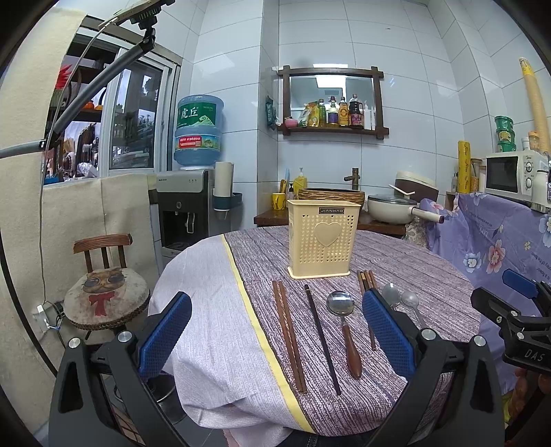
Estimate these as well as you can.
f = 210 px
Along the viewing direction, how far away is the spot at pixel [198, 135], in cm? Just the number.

91.3

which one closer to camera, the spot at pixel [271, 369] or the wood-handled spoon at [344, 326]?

spot at pixel [271, 369]

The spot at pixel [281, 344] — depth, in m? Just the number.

0.242

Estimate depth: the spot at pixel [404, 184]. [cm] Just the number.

106.8

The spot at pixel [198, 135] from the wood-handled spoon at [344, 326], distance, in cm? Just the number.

100.6

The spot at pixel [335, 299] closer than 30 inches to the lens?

Yes.

